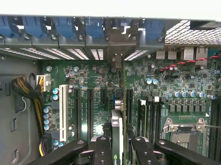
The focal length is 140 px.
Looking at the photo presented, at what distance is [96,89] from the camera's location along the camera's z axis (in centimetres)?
21.5

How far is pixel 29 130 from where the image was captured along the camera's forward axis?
189mm

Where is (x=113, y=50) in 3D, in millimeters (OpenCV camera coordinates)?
(4, -31, 124)

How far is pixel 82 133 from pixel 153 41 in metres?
0.18

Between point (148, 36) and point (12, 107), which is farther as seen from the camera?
point (12, 107)

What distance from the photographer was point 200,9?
6.5cm

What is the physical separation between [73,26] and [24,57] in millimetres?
111

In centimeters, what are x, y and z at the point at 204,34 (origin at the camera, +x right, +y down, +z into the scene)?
(9.7, -5.1, 13.8)

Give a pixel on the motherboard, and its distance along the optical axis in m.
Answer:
(96, 79), 0.214 m

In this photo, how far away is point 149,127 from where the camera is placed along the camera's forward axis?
0.726 ft

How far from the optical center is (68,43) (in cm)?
10.4

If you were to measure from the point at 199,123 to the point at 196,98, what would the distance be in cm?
4.3

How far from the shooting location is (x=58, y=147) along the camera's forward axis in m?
0.21

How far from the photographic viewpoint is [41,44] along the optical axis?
4.06 inches

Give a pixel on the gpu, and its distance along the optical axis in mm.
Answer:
(117,120), 135 mm

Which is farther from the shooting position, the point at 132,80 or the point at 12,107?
the point at 132,80

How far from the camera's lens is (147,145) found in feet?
0.31

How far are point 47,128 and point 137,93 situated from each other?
0.15m
